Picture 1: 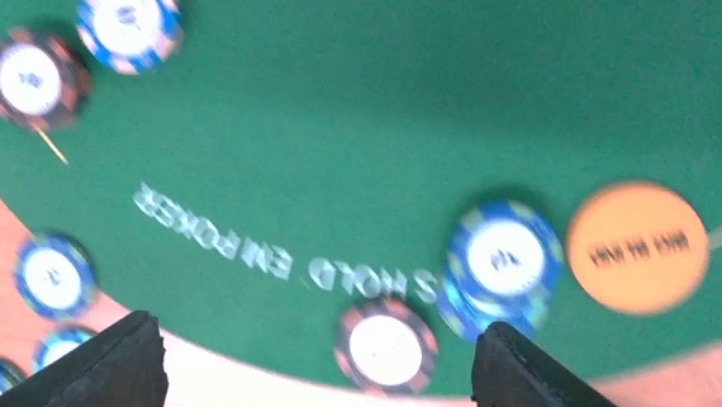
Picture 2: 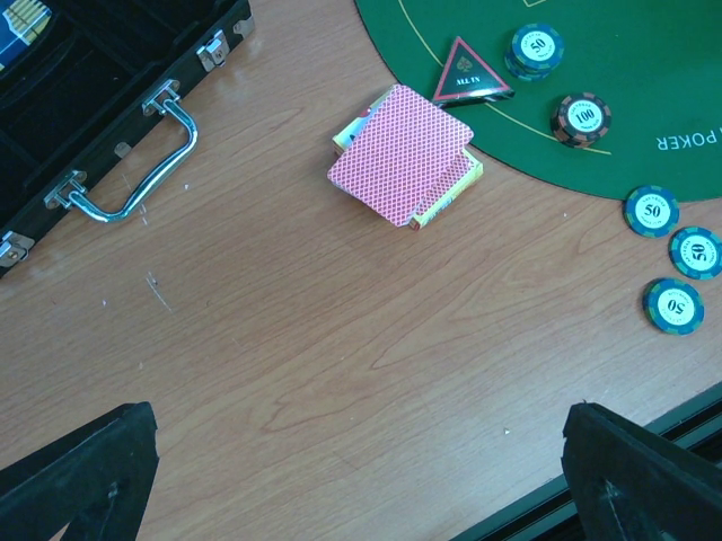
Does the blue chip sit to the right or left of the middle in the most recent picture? right
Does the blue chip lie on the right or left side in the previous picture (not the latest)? left
